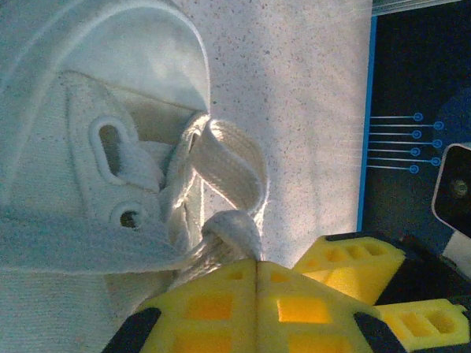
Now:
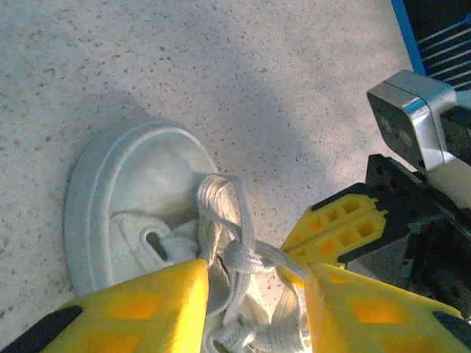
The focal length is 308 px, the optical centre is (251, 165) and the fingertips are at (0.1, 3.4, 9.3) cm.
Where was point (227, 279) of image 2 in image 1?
[186, 228]
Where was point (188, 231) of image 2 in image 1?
[159, 153]
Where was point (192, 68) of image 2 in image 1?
out of view
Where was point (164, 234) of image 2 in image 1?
[128, 138]
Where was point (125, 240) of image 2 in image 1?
[67, 118]
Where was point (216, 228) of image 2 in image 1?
[193, 173]
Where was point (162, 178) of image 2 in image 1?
[157, 67]
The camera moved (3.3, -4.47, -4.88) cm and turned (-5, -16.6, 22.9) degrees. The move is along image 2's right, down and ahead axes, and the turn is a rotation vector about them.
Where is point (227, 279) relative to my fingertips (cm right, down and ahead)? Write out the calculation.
In image 1: (186, 228)
Lens distortion: small
Corrected for the turn = (186, 228) rotated by (5, 16.6, -22.9) degrees = (298, 203)
Shift in y = 203 - 279 = -76 px
Pixels from centre = 203 - 165 = 38 px
Depth = (focal length · move down - pixels from centre · move ahead) / shift = (308 · (-4.47) - 38 · (-4.88)) / (-76) = (-1376.76 - (-185.44)) / (-76) = -1191.32 / (-76) = 15.7 cm
Right of the camera = (x - centre x) · depth / focal length = (227 - 251) · 15.7 / 308 = -1.2 cm
Down from the camera = (y - centre y) · depth / focal length = (279 - 165) · 15.7 / 308 = 5.8 cm
Offset = (right, down, depth) - fingertips = (-1.2, 5.8, 15.7) - (0.1, 3.4, 9.3) = (-1.3, 2.4, 6.4) cm
Would the fingertips close on that exact spot? no
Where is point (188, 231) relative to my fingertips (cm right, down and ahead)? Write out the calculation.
In image 1: (159, 153)
Lens distortion: small
Corrected for the turn = (159, 153) rotated by (5, 16.6, -22.9) degrees = (246, 146)
Shift in y = 146 - 231 = -85 px
Pixels from centre = 146 - 165 = -19 px
Depth = (focal length · move down - pixels from centre · move ahead) / shift = (308 · (-4.47) - (-19) · (-4.88)) / (-85) = (-1376.76 - 92.72) / (-85) = -1469.48 / (-85) = 17.3 cm
Right of the camera = (x - centre x) · depth / focal length = (188 - 251) · 17.3 / 308 = -3.5 cm
Down from the camera = (y - centre y) · depth / focal length = (231 - 165) · 17.3 / 308 = 3.7 cm
Offset = (right, down, depth) - fingertips = (-3.5, 3.7, 17.3) - (0.1, 3.4, 9.3) = (-3.6, 0.3, 8.0) cm
Would the fingertips close on that exact spot? no
